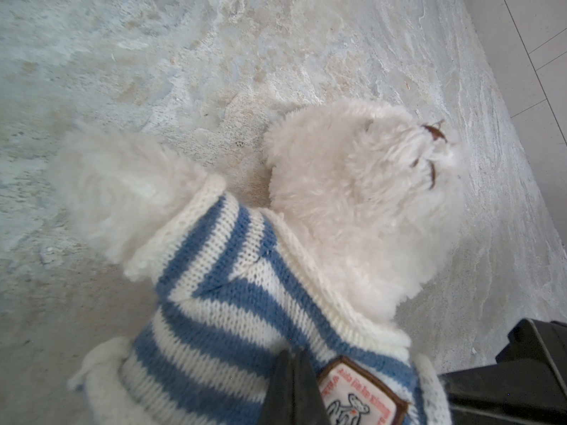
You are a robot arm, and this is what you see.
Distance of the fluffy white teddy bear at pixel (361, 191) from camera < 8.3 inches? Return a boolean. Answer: True
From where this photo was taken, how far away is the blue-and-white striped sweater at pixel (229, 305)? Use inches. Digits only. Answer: 3.3
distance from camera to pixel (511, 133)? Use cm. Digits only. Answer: 45.5
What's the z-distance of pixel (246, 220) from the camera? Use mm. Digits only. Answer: 93
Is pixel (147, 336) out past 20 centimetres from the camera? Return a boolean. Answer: False
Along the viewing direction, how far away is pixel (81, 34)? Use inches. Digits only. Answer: 6.0
